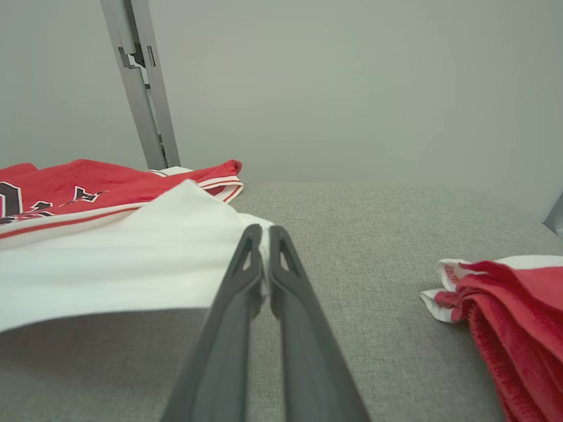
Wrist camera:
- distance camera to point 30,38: 485 mm
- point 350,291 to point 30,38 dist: 702 mm
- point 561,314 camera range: 133 mm
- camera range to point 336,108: 590 mm
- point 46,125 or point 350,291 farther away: point 46,125
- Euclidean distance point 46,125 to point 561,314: 811 mm
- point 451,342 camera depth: 188 mm
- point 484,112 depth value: 602 mm
